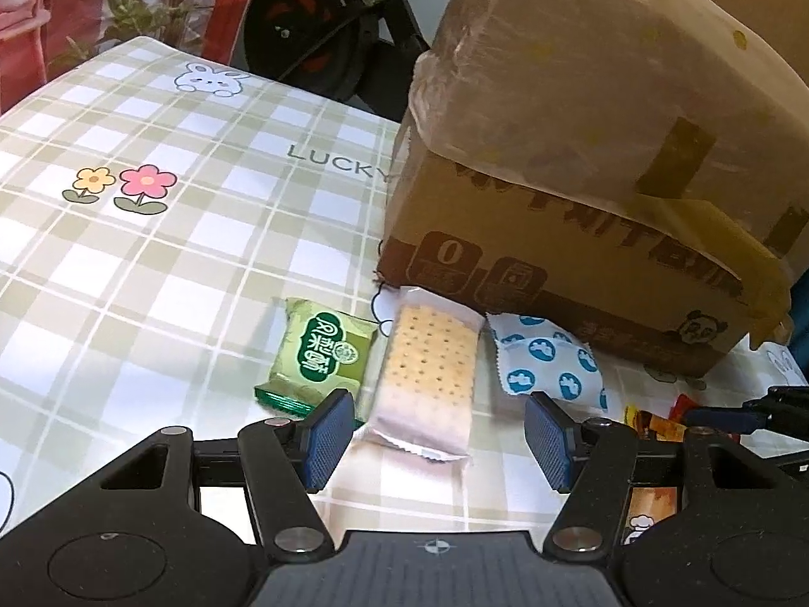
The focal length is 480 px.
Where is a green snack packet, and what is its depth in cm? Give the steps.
Location: (327, 344)
Opposite edges: (279, 349), (362, 379)
Apparent size = sqrt((362 - 279)^2 + (379 - 349)^2) = 88 px
Actual size: about 4.3 cm
Depth = focal length * actual size / apparent size = 480 * 4.3 / 88 = 23.5 cm
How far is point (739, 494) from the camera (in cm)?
6.4
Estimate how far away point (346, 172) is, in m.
0.38
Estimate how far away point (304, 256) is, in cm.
29.3
